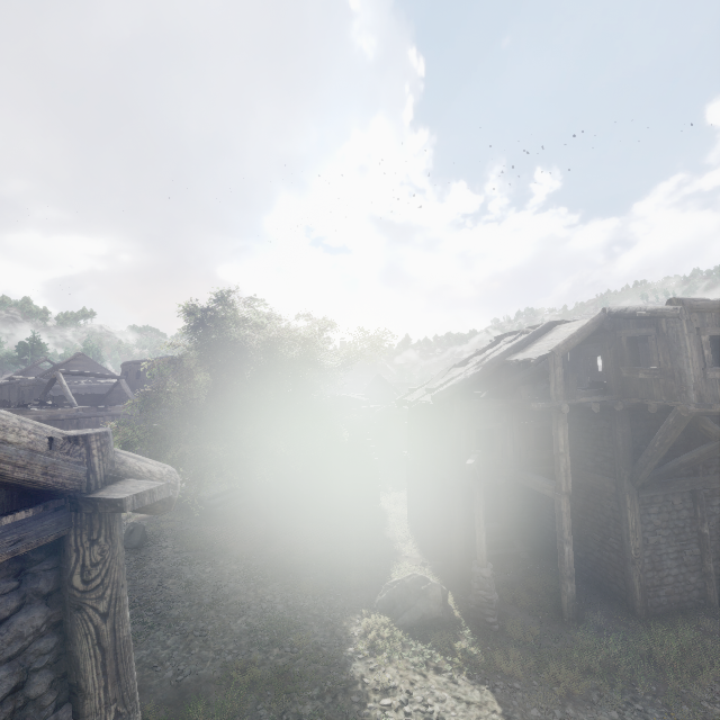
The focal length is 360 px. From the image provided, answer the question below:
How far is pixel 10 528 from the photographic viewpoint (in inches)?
104

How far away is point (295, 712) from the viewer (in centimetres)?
779

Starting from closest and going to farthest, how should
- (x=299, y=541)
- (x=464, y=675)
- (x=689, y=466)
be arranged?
(x=464, y=675), (x=689, y=466), (x=299, y=541)

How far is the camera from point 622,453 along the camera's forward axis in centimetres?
1175

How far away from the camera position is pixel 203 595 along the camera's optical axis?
12000 millimetres

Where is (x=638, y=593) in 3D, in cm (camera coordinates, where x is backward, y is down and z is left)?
(-1128, 732, -873)

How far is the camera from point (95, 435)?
322 cm

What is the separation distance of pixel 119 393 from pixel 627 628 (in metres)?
38.6

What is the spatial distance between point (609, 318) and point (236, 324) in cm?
1386

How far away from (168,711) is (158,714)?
0.67 feet

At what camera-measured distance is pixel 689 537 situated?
11.8m

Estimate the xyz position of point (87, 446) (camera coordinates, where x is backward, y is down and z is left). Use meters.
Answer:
(-3.14, 0.75, 2.38)

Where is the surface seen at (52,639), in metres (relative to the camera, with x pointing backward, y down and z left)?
(-2.90, 2.25, 2.48)

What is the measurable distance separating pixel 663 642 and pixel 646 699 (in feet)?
5.26

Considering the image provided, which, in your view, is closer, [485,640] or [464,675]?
[464,675]

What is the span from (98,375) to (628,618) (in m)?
39.3

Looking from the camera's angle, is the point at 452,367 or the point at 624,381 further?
the point at 452,367

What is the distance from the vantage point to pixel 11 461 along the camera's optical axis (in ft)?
8.62

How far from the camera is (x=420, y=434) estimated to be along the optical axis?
17031mm

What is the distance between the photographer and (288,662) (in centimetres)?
921

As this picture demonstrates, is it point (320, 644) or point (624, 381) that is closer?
point (320, 644)

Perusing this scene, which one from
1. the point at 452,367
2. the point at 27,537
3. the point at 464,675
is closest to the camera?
the point at 27,537

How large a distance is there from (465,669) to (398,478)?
67.0 ft
